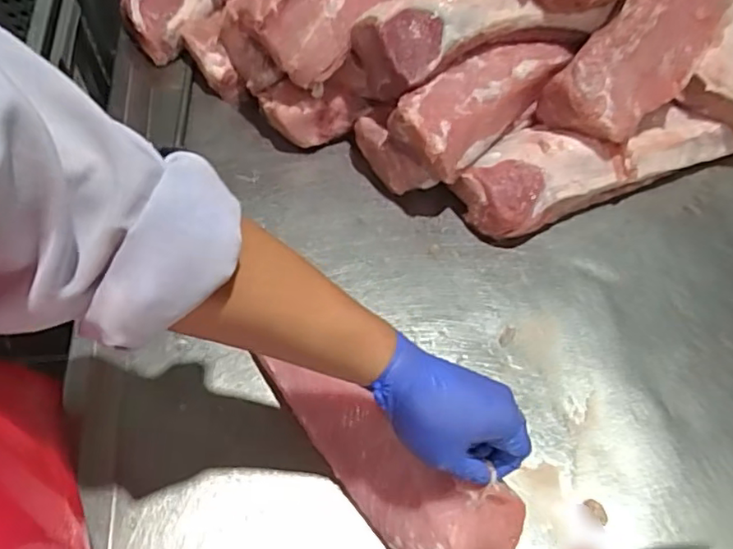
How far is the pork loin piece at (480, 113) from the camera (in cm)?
70.8
